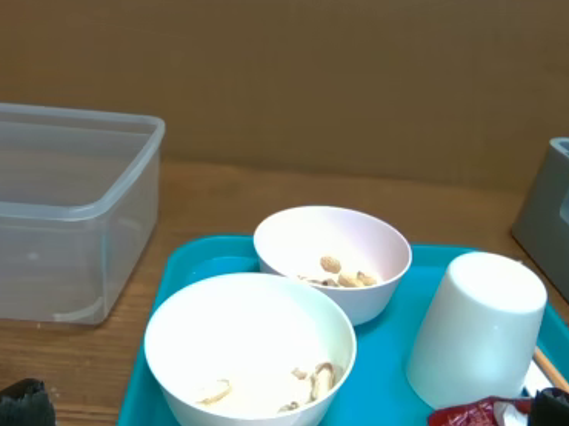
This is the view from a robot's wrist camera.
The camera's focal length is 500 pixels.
Ignoring sideways offset, the white cup at x=480, y=328 is ahead of the fingertips along the gripper's axis by 156mm.
The white bowl at x=245, y=320 is positioned to the gripper's left.
I need to move sideways to line up with the white cup at x=480, y=328, and the move is 106mm right.
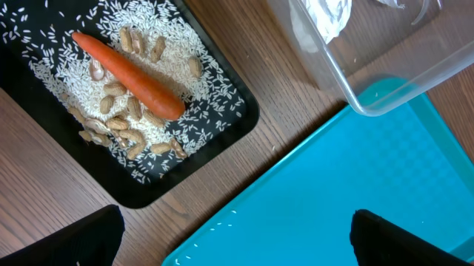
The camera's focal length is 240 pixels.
Ignoring sideways offset, the carrot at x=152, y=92 is ahead of the fingertips along the gripper's axis by 169mm.
The black tray at x=134, y=194 is positioned to the gripper's left.
I need to move sideways to line up with the carrot, and the move is 87mm left.
